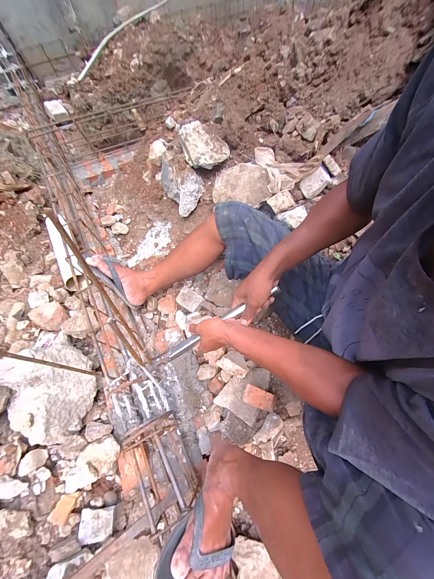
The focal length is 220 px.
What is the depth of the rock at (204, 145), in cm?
84.7
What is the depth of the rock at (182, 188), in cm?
90.4
